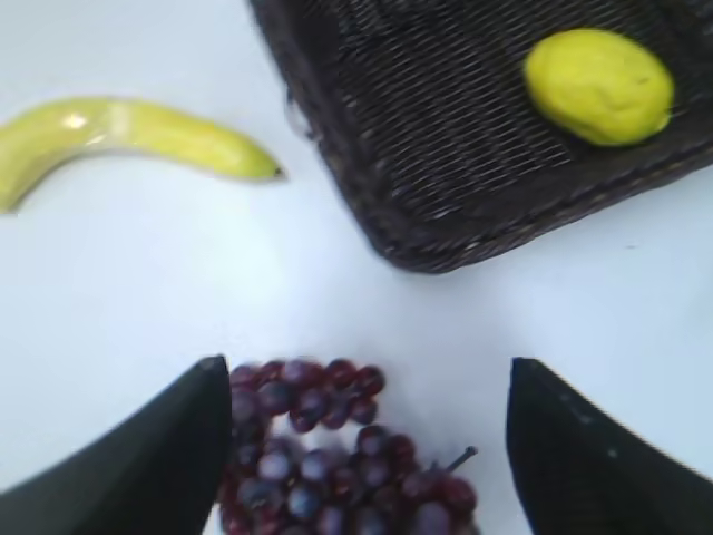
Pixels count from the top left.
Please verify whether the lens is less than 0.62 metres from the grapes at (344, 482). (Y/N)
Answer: Y.
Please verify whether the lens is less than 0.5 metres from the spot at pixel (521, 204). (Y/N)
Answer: Y.
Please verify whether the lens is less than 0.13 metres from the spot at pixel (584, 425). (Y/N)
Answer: Y.
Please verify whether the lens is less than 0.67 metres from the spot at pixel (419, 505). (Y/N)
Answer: Y.
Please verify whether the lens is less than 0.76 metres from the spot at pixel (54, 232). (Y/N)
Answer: Y.
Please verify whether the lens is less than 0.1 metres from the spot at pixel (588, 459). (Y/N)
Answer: Y.
